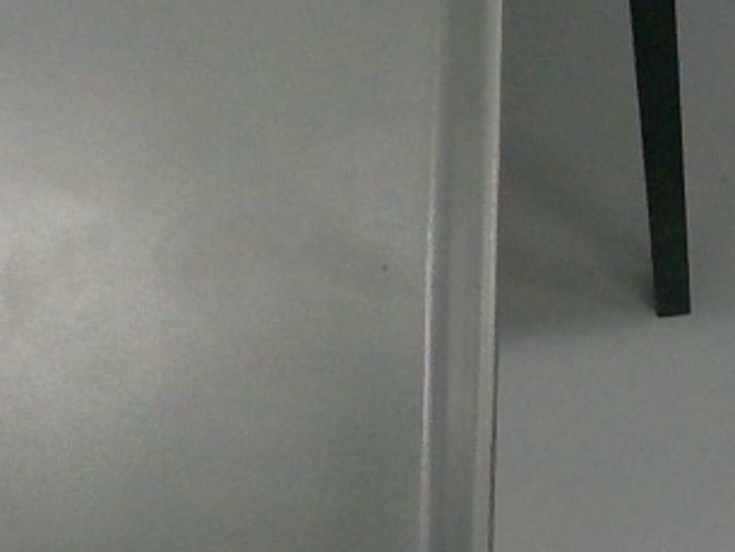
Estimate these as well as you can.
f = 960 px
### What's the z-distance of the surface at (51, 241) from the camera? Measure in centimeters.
Its depth is about 11.9 centimeters.

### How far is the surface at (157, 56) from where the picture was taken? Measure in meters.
0.124 meters, roughly.

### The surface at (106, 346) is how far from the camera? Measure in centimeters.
The depth is 11.6 centimeters.

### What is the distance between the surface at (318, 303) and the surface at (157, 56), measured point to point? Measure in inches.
~1.5 inches

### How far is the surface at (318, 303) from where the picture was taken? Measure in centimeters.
I'd say 11.3 centimeters.

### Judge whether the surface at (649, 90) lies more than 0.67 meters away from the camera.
Yes.

